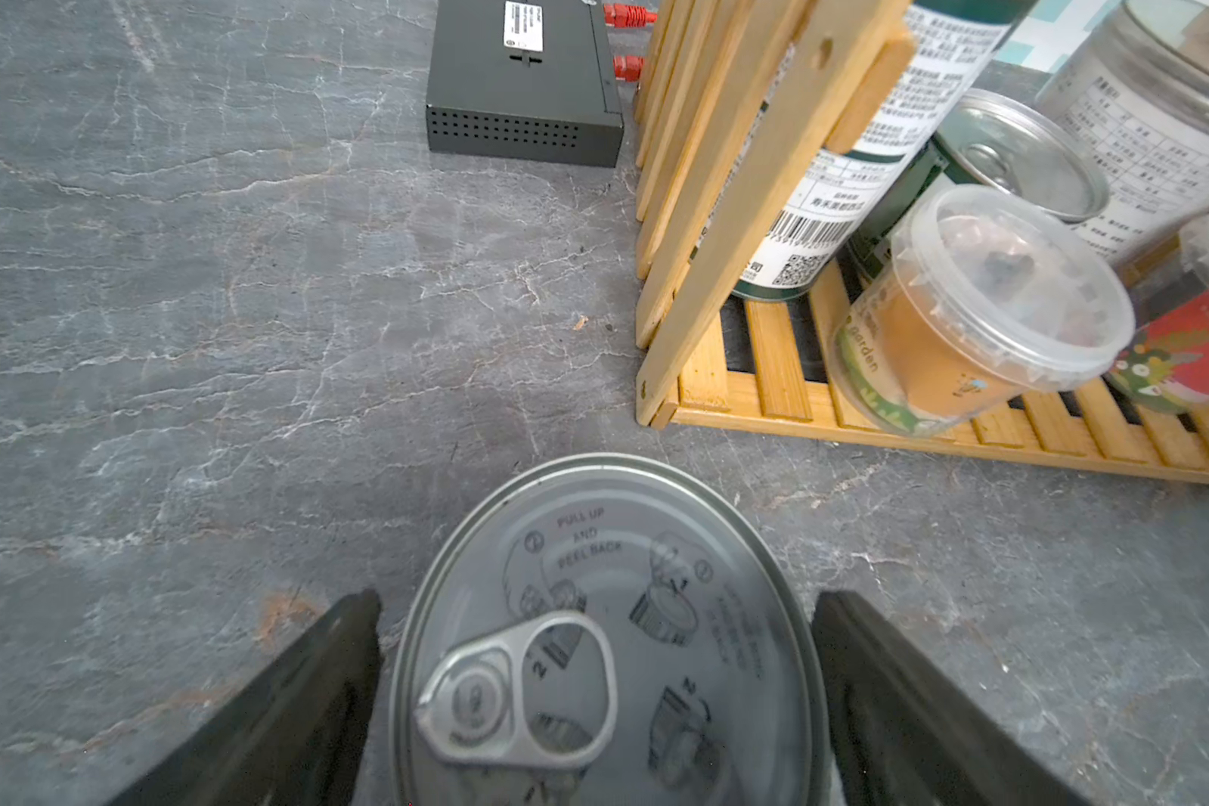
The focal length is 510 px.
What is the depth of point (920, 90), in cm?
14.1
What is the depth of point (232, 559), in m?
0.153
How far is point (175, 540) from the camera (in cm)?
15.3
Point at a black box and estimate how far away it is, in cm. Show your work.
Location: (523, 82)
Opposite edges: (432, 47), (611, 63)
Apparent size = √((611 - 432)² + (63 - 47)²) = 180 px
Physical size ≈ 9.7 cm
Depth = focal length · physical size / apparent size = 510 · 9.7 / 180 = 27.5 cm
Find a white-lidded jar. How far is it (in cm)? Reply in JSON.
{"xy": [992, 312], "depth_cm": 14.1}
